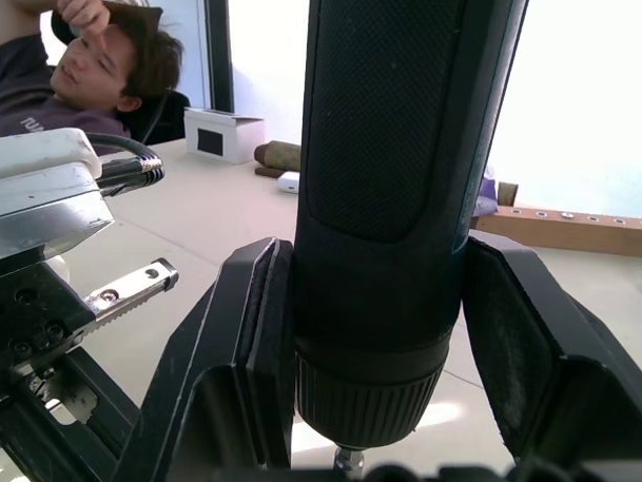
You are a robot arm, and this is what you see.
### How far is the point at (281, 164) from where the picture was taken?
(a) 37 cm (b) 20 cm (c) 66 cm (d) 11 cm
(c)

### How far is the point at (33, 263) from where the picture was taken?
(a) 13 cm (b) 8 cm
(a)

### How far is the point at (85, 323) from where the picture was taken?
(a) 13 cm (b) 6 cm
(a)

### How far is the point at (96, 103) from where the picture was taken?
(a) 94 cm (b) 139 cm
(a)

